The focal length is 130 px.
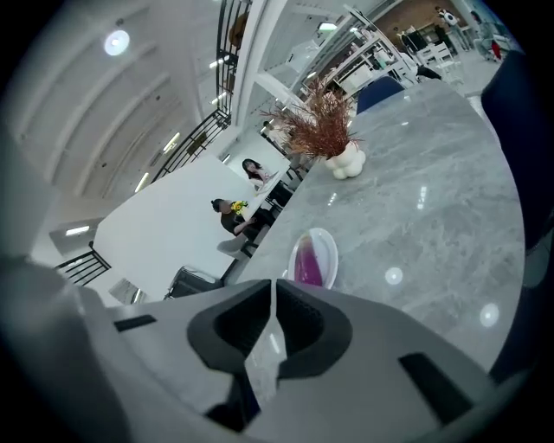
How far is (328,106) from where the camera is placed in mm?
224

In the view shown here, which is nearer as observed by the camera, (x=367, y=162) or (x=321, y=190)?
(x=367, y=162)

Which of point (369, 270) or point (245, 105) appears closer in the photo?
point (369, 270)

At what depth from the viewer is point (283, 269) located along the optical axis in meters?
0.349

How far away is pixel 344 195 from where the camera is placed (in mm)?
325

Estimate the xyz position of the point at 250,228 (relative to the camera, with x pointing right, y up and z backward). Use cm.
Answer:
(-35.9, -12.5, -173.0)

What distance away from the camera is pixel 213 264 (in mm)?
3033

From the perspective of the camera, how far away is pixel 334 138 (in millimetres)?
268

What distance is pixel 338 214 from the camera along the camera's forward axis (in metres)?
0.307

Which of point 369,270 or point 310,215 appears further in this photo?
point 310,215

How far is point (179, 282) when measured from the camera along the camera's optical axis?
2.084 meters

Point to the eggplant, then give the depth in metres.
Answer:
(309, 259), 0.241 metres

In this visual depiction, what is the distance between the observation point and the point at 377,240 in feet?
0.611

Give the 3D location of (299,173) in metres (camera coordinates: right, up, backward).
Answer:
(0.271, 0.578, -1.574)

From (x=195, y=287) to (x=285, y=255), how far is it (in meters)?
2.782

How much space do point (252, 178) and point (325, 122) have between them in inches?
81.68

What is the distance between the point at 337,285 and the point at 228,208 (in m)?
2.083

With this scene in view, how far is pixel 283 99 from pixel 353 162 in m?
3.072
